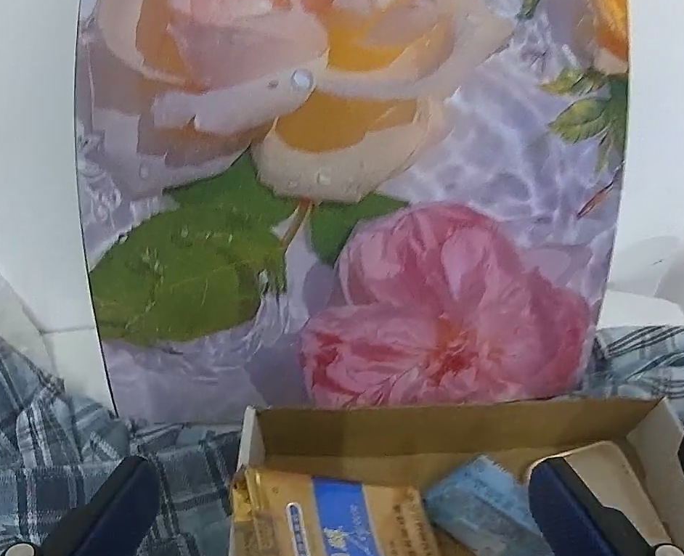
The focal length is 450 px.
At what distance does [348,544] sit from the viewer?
0.458ft

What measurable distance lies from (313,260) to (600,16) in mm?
217

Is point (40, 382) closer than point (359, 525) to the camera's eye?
No

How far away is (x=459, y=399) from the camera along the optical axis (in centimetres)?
25.0

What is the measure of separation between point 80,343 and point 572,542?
0.326 metres

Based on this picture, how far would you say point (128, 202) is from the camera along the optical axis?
0.191 metres

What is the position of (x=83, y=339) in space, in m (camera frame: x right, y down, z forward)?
(-0.194, 0.041, 0.292)

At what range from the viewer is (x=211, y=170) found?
193 mm

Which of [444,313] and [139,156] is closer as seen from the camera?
[139,156]

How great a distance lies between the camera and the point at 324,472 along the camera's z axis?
201 mm

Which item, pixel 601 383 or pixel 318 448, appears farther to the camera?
pixel 601 383

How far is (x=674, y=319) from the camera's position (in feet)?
1.203

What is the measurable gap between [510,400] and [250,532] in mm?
188

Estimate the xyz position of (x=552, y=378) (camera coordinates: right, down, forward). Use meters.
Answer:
(0.135, 0.061, 0.257)

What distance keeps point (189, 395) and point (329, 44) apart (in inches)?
7.46

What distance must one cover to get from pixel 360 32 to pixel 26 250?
0.255 metres

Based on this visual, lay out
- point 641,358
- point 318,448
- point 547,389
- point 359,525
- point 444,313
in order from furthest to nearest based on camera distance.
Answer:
point 641,358 > point 547,389 > point 444,313 > point 318,448 > point 359,525

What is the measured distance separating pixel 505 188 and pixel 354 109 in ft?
0.281

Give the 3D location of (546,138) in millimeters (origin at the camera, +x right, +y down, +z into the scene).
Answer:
(106, -76, 210)

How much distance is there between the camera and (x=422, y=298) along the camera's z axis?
0.228 metres

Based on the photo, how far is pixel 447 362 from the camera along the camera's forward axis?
24.2 centimetres

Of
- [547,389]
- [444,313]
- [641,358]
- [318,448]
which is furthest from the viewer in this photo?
[641,358]

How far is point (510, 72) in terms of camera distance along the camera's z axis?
198 millimetres
